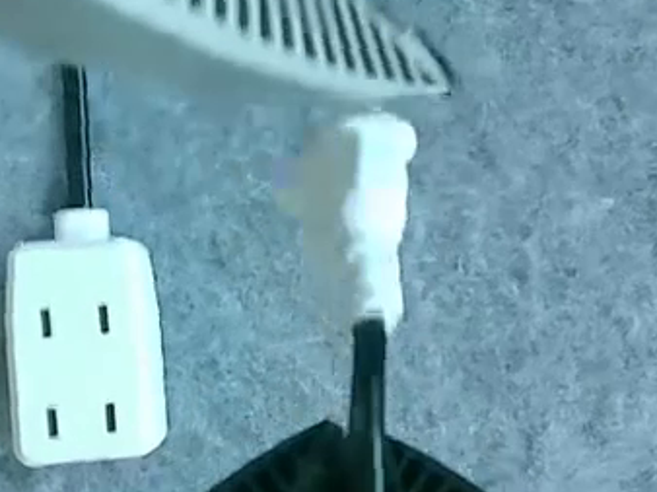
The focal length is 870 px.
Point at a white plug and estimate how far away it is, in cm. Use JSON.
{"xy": [88, 397], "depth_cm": 18.6}
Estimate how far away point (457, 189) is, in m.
0.216
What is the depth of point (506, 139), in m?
0.218
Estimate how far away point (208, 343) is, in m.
0.207
